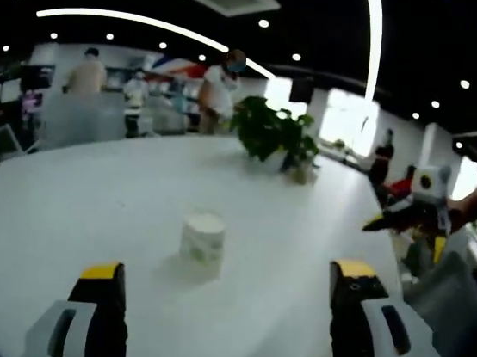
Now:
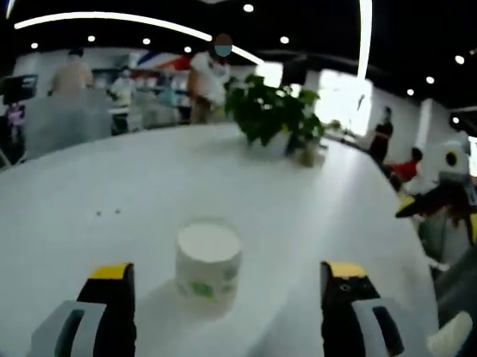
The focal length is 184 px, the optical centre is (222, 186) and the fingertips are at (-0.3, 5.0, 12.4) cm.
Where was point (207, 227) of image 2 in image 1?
[207, 216]
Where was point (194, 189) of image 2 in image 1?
[197, 194]
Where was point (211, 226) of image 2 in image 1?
[209, 216]
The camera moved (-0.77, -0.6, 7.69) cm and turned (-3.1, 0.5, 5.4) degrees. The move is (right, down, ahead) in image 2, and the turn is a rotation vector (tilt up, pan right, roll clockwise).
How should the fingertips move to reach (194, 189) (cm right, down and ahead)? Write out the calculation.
Same point in image 1: (197, 194)
Lens distortion: small
With the camera's turn undone = (197, 194) rotated by (3.1, -0.5, -5.4) degrees = (196, 186)
Parallax in y = 186 - 189 = -3 px, too small to triangulate
Estimated depth: about 37.8 cm
Right of the camera: about -6.0 cm
Down from the camera: about 0.6 cm
From the fingertips = (right, down, depth) - fingertips = (-6.0, 0.6, 37.8) - (-0.3, 5.0, 12.4) = (-5.7, -4.4, 25.4) cm
Between the fingers? no
